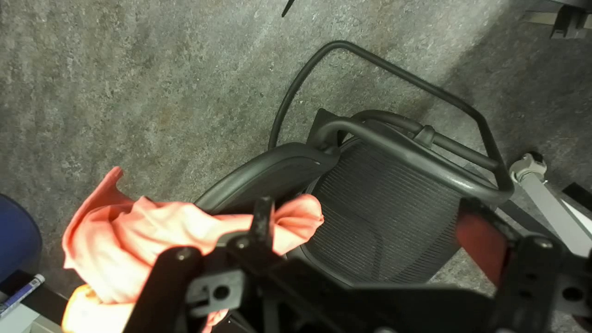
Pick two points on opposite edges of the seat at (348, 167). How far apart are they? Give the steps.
True span ≈ 76.1 cm
Edge pixels: (278, 111), (454, 252)
Span in the image = √((454 - 278)² + (252 - 111)²) = 226 px
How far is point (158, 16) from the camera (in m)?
1.25
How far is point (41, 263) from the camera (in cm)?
207.2
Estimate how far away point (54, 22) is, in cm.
134.1
